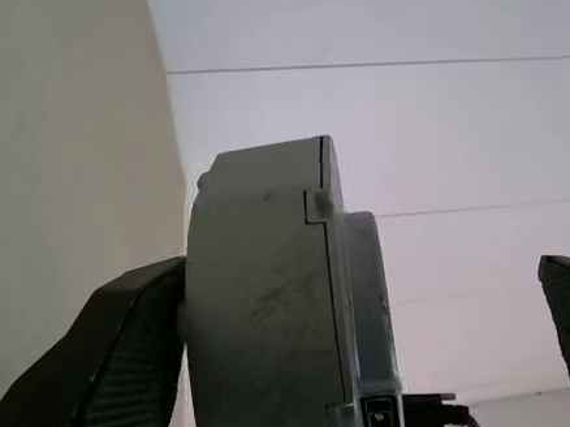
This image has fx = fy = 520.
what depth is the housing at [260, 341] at 81 millimetres
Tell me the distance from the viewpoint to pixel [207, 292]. 83 millimetres
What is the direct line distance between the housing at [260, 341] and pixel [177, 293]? 17 millimetres
